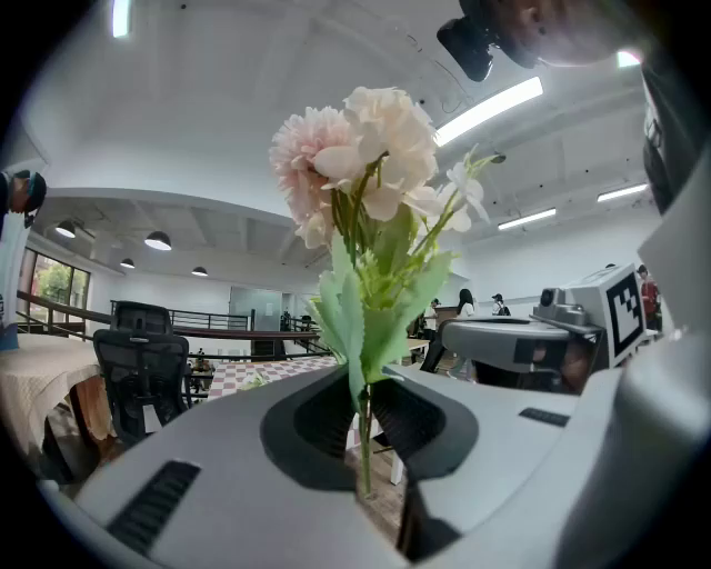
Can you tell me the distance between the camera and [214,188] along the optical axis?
1112 millimetres

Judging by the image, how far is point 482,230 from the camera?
11.945ft

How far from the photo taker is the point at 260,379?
0.629 meters

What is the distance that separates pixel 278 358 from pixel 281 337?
19.4cm

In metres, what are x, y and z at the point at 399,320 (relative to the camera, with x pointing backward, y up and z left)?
(-0.085, -0.020, -0.022)

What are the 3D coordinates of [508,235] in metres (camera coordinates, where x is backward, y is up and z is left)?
(-3.395, 1.248, -3.946)

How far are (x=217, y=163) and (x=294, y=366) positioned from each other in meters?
1.967

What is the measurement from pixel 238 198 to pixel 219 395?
59.02 inches

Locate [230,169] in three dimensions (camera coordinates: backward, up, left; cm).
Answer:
(-118.9, 108.1, 119.6)

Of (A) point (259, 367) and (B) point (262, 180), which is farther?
(B) point (262, 180)

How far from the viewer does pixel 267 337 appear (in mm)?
1257

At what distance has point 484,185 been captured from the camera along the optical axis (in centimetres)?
242.2

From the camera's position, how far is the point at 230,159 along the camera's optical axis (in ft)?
3.895

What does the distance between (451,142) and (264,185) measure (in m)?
2.455

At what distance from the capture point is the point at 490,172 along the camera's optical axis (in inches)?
84.08

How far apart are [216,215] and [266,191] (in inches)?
119.89

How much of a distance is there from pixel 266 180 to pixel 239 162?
34.9 cm

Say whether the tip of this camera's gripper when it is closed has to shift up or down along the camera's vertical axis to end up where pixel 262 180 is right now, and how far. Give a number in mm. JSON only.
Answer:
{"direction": "up", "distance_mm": 1043}

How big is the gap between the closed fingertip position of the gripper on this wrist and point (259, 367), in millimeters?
1252

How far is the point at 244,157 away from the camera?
1.261 meters

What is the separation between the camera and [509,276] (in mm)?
3382
